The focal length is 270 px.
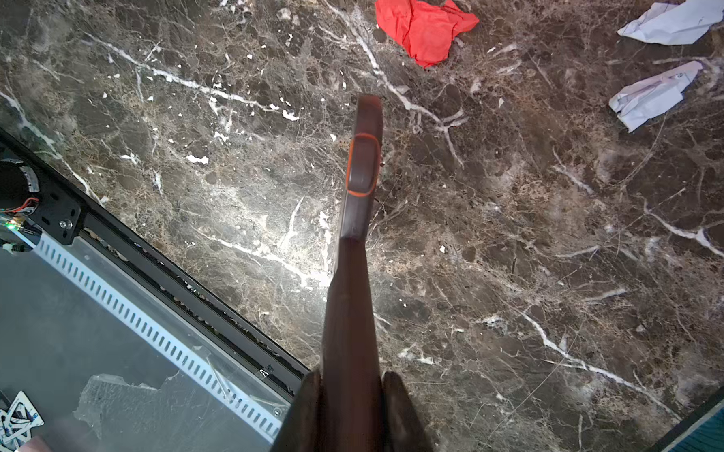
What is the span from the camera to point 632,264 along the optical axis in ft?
0.989

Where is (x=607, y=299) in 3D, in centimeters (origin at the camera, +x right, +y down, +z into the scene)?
(26.6, 7.5, 30.9)

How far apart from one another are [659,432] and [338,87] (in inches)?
20.32

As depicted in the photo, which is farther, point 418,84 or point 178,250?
point 178,250

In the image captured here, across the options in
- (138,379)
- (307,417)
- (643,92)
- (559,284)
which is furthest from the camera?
(138,379)

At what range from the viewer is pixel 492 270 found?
0.320 metres

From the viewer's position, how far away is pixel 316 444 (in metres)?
0.071

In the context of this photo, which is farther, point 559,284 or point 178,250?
point 178,250

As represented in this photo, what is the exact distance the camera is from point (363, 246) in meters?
0.152

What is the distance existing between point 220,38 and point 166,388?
466mm

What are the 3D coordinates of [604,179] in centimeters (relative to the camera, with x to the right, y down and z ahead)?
(24.8, -4.5, 29.5)

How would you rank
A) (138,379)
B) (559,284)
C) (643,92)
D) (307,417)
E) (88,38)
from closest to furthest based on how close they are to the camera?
1. (307,417)
2. (643,92)
3. (559,284)
4. (88,38)
5. (138,379)

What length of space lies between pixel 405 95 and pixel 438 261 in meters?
0.180

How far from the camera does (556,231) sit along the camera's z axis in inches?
12.06

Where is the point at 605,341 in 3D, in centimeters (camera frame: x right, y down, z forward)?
(27.0, 12.0, 31.5)

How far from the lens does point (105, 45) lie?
1.117 ft

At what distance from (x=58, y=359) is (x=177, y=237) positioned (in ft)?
1.014

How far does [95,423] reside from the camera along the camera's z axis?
1.389 ft

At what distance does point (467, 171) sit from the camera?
309mm

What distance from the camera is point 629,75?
281 mm

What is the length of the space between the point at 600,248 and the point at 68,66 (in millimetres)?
684

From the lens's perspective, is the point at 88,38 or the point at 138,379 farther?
the point at 138,379

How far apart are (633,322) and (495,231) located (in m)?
0.172
